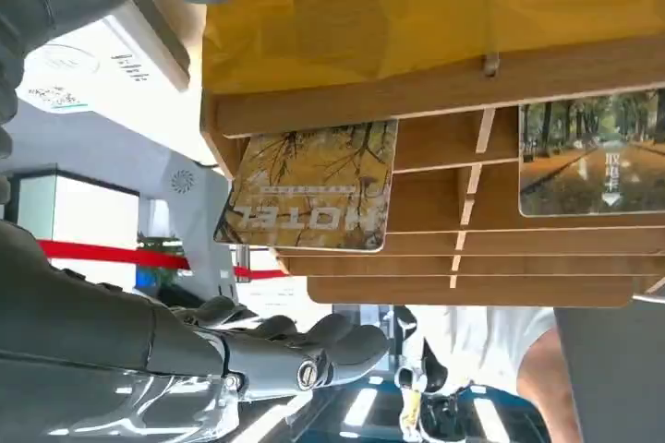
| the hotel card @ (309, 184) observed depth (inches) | 5.3 |
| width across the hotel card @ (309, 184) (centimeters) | 5.5 |
